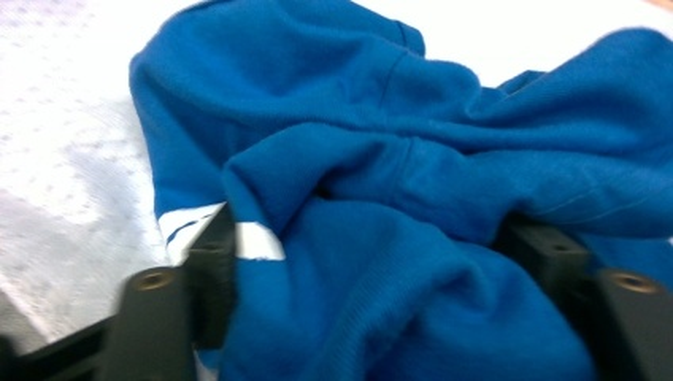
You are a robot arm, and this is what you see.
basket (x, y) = not in this picture
blue garment (x, y) = (413, 159)
pixel (126, 42) distance from lens = 14 centimetres
pixel (40, 310) camera depth = 9 centimetres
